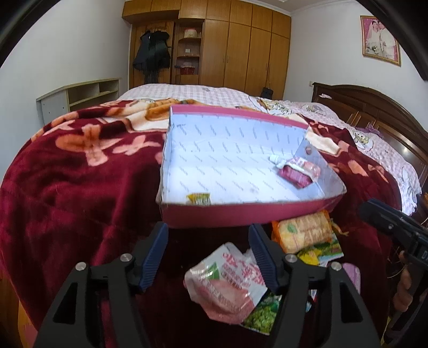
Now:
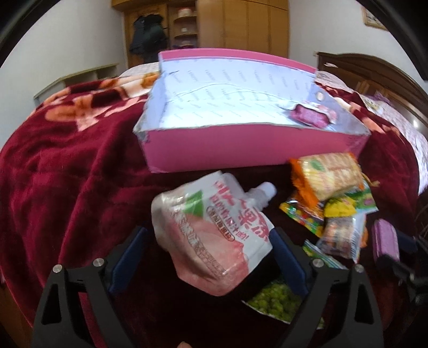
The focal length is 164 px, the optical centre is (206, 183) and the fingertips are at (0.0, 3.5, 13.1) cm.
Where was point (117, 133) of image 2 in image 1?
[133, 185]
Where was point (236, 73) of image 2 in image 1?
[237, 129]
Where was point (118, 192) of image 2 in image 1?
[137, 239]
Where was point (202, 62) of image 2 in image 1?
[208, 119]
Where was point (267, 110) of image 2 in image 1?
[260, 165]
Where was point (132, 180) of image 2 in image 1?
[148, 231]
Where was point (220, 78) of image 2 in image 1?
[221, 133]
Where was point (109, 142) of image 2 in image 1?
[126, 194]
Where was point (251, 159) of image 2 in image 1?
[242, 222]
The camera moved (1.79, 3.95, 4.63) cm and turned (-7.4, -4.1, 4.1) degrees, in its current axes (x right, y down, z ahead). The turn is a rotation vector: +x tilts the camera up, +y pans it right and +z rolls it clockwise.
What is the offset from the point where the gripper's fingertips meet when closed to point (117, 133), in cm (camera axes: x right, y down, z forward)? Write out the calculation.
In image 1: (133, 185)
Lens distortion: too large to triangulate
Depth ≈ 16.1 cm
Right of the camera ≈ -10.2 cm
Down from the camera ≈ -5.6 cm
From the fingertips = (right, down, depth) - fingertips = (-10.2, -5.6, 16.1) - (0.0, 3.5, 13.1) = (-10.2, -9.1, 3.0) cm
Is that point where the fingertips would close? no
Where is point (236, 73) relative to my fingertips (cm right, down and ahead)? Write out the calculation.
In image 1: (237, 129)
Lens distortion: too large to triangulate
Depth ≈ 21.6 cm
Right of the camera ≈ 4.7 cm
Down from the camera ≈ -17.5 cm
From the fingertips = (right, down, depth) - fingertips = (4.7, -17.5, 21.6) - (0.0, 3.5, 13.1) = (4.7, -21.0, 8.5) cm
Is that point where the fingertips would close? no
